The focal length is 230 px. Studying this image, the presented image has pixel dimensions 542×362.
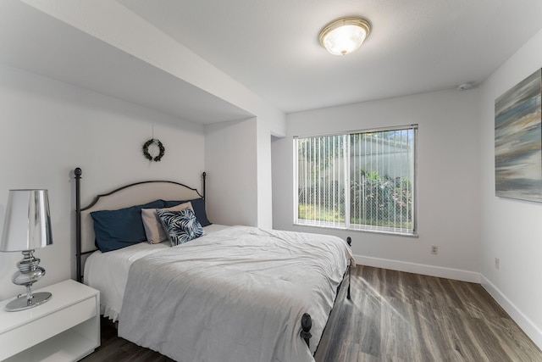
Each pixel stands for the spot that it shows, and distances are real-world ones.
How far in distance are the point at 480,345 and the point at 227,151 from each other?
11.2 feet

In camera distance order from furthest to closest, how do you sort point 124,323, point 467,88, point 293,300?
1. point 467,88
2. point 124,323
3. point 293,300

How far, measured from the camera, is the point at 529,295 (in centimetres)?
201

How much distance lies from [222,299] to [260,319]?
0.28 meters

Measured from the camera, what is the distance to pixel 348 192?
3.76 meters

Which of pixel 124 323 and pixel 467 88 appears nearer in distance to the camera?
pixel 124 323

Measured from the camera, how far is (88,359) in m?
1.73

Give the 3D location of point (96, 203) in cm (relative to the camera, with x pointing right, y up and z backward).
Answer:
(-173, -22, -229)

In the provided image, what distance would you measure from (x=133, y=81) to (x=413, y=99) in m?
3.51

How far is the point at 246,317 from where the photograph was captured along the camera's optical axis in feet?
4.25

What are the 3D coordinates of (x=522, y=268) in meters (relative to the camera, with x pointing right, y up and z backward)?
(2.32, -0.80, -2.12)

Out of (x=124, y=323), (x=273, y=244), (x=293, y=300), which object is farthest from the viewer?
(x=273, y=244)

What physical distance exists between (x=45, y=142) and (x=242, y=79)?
201 centimetres

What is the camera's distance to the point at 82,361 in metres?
1.71

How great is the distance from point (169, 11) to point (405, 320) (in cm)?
328

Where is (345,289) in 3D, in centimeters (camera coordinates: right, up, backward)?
(78, -113, -241)

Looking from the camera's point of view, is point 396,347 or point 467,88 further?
point 467,88

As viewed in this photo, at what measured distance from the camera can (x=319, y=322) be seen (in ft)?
4.23

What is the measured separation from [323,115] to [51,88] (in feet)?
11.2

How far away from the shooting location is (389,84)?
2928 millimetres

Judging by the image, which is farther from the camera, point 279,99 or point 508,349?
point 279,99

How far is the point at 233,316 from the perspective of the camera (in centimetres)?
133

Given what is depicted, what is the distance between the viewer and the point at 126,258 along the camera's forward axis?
194 cm
